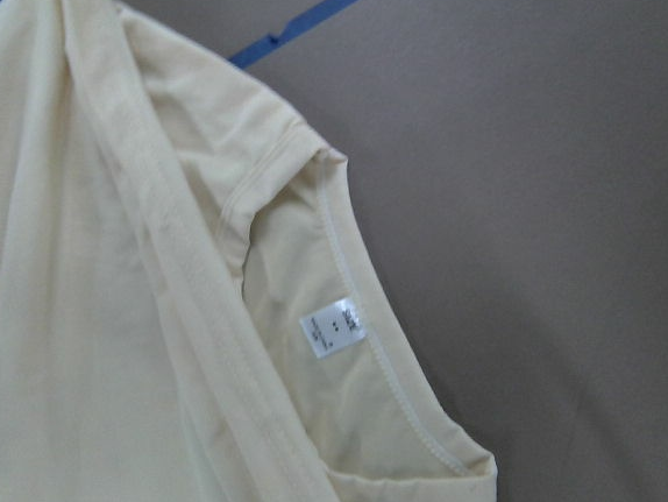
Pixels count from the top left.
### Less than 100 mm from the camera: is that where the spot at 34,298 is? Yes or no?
No

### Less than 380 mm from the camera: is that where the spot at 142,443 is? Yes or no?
Yes

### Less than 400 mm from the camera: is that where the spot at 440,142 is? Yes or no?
Yes

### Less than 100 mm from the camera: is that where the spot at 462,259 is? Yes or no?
No

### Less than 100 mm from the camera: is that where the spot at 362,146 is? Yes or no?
No

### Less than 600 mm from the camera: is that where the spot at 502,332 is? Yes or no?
Yes

